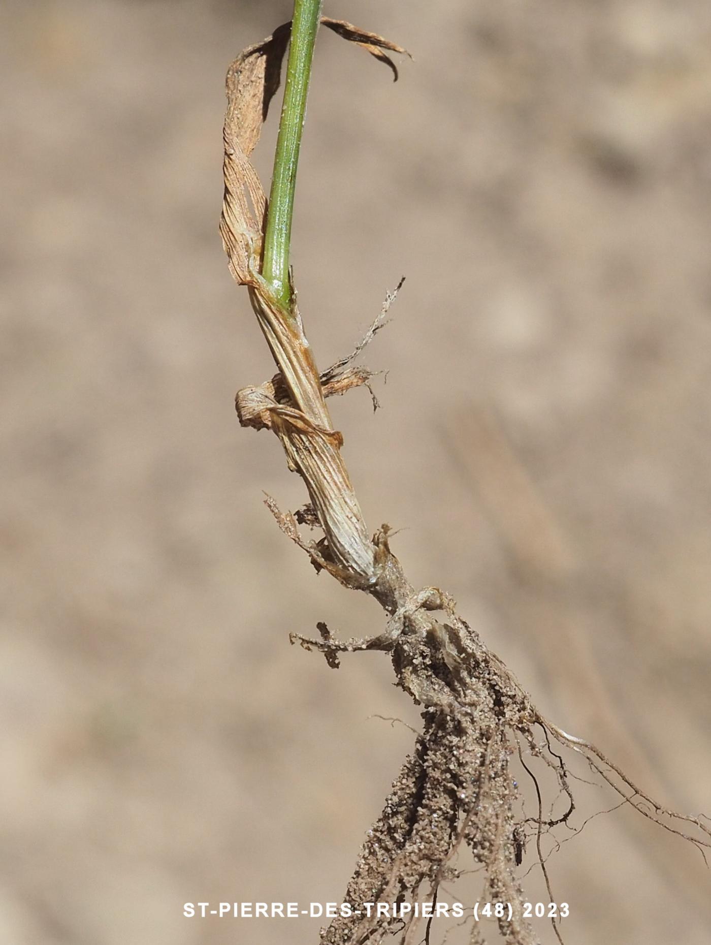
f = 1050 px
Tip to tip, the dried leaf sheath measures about 0.036 metres.
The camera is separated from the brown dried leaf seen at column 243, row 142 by 0.072 metres.
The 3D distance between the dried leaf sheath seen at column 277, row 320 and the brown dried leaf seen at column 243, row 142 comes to 0.013 metres.
